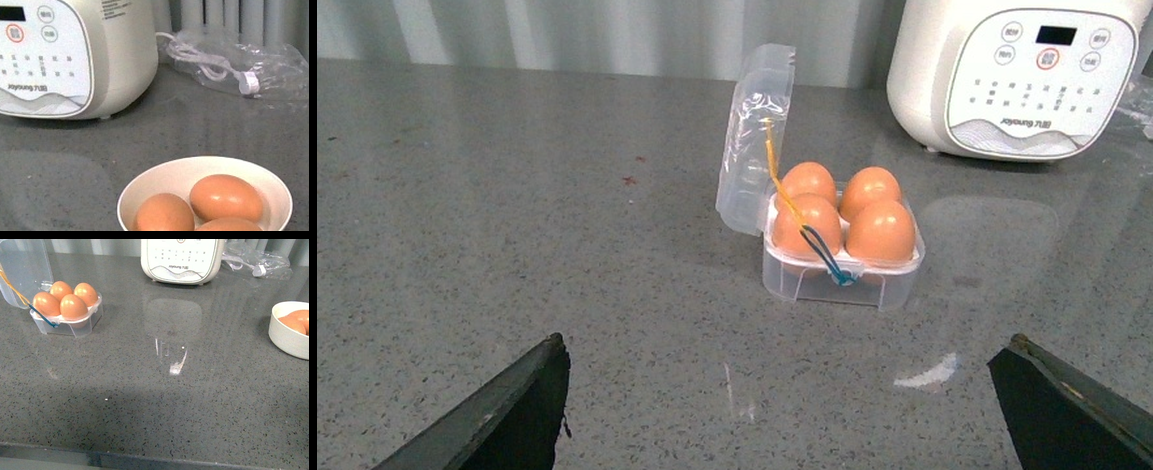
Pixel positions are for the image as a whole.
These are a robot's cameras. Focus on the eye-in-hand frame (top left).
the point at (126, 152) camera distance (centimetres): 46.3
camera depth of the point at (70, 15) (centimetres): 45.1
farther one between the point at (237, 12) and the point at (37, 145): point at (237, 12)
